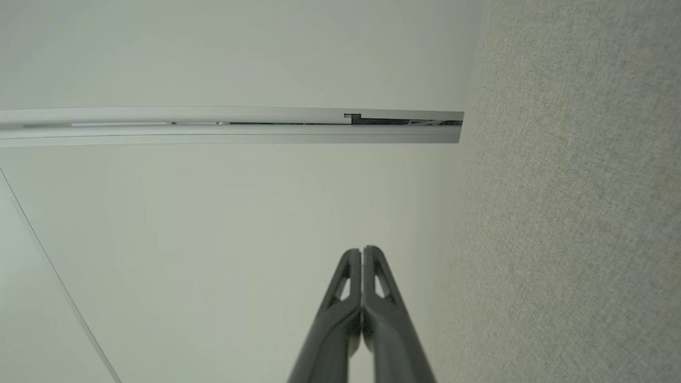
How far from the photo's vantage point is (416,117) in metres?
0.668

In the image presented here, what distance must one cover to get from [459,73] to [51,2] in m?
0.757

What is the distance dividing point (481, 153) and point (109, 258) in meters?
0.889

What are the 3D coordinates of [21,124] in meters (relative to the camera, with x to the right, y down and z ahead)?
(-0.675, -0.141, 0.714)

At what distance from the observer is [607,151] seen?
159 mm

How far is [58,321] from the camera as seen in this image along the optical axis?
2.881 ft

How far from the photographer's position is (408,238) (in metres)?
0.758

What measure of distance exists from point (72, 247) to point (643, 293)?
1047mm

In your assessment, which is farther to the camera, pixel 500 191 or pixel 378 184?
pixel 378 184

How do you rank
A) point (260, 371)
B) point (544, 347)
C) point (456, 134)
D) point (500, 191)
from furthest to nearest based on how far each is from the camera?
point (260, 371), point (456, 134), point (500, 191), point (544, 347)

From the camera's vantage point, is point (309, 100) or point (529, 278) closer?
point (529, 278)

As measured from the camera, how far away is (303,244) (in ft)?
2.550

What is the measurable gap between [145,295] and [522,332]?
0.917m

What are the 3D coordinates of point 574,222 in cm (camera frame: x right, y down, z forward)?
(13.5, 1.7, 17.7)

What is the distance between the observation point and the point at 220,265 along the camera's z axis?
80.7cm

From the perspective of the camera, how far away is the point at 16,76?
2.208 feet

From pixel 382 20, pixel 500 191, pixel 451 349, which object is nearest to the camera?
pixel 500 191

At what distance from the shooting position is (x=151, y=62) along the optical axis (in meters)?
0.654

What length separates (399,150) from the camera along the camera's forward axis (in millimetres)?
693

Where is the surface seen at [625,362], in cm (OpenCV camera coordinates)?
(13.5, 8.1, 13.4)

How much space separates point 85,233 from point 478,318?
89.6 cm

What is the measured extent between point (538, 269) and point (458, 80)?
514mm
